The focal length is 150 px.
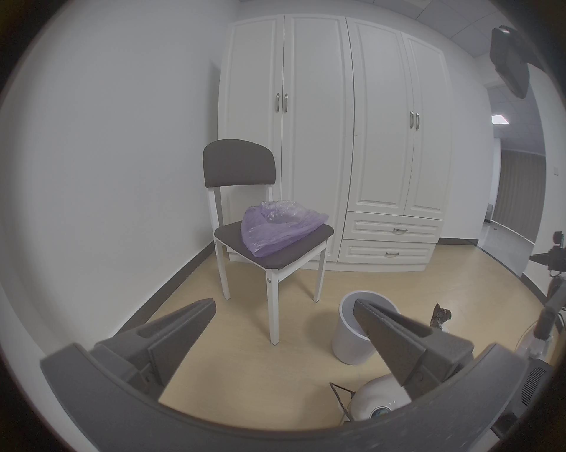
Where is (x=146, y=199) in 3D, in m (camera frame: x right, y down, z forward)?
(-0.669, -0.135, 0.591)

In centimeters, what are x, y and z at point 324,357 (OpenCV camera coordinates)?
(16.8, 52.5, 48.5)

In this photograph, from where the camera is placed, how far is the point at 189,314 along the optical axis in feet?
0.222

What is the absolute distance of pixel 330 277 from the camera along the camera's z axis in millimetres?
985

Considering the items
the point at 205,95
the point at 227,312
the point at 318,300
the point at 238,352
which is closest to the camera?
the point at 238,352

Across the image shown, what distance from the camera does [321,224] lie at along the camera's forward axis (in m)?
0.594

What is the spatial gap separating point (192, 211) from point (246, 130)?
2.125 ft

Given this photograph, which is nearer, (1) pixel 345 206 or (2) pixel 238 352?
(2) pixel 238 352

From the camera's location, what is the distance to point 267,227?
16.97 inches

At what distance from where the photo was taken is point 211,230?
123.5 centimetres

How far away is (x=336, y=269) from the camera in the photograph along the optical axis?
103.5 centimetres

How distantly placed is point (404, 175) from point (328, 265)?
2.528 feet

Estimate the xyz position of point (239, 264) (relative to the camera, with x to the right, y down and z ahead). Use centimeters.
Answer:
(-32.2, 28.4, 110.0)

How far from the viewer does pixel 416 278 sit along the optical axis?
880 millimetres

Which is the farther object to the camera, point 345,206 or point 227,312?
point 345,206

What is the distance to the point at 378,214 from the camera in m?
0.848

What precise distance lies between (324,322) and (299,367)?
24.8 centimetres

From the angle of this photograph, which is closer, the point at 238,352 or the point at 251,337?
the point at 238,352

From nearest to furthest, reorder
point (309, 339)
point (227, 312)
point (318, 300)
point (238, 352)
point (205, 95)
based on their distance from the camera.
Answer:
point (238, 352), point (309, 339), point (227, 312), point (318, 300), point (205, 95)

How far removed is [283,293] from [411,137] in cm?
120.9

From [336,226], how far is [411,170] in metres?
0.596

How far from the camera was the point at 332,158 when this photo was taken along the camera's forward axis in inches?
30.76

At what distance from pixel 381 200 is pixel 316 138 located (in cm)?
52.9
